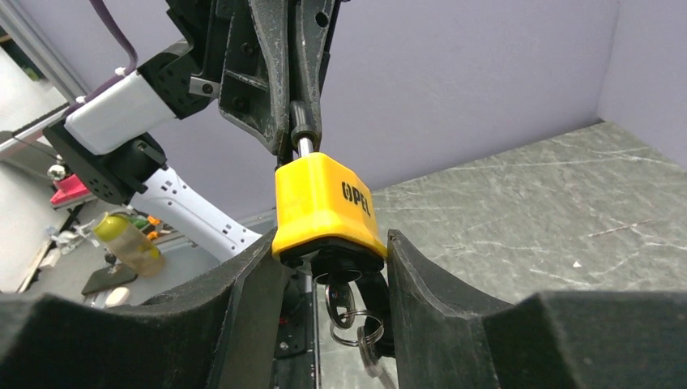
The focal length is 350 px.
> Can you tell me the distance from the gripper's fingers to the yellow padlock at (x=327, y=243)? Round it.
3 cm
